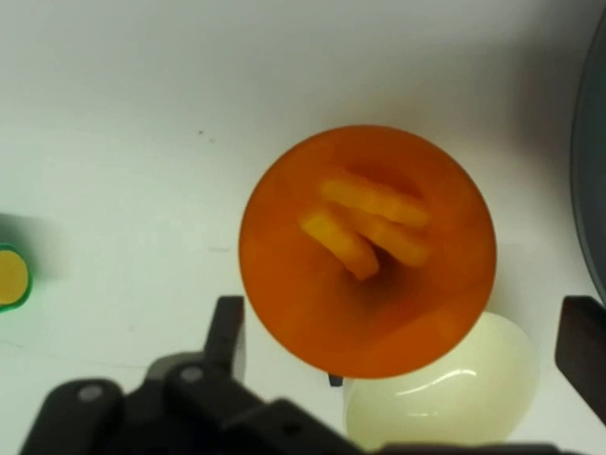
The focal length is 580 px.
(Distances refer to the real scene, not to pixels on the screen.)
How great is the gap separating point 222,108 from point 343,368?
0.127 meters

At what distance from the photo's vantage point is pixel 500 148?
0.239 m

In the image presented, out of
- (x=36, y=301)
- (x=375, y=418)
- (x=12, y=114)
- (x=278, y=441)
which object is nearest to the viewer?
(x=278, y=441)

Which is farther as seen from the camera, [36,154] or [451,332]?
[36,154]

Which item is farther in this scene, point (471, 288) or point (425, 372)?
point (425, 372)

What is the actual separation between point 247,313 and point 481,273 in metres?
0.130

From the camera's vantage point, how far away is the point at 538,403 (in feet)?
0.871

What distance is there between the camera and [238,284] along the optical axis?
10.78 inches

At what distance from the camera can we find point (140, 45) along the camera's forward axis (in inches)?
9.87

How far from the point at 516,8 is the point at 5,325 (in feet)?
0.935

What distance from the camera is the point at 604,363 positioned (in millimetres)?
136

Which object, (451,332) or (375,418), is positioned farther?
(375,418)

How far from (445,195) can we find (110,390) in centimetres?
11.3

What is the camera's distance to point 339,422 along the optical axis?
0.930 feet

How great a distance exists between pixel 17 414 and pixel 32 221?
11.7 centimetres

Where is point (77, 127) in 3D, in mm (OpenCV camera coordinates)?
(-104, -46, 266)

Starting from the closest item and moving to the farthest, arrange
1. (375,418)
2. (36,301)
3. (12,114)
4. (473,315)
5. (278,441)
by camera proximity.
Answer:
(278,441)
(473,315)
(375,418)
(12,114)
(36,301)

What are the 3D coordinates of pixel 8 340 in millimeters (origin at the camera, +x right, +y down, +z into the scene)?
(-158, 60, 305)

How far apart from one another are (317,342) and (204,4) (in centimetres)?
14.8

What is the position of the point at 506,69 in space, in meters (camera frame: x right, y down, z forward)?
(0.079, -0.061, 0.230)

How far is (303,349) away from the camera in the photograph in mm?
186

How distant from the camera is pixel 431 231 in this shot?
18.2 centimetres

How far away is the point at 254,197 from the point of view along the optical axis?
182 millimetres
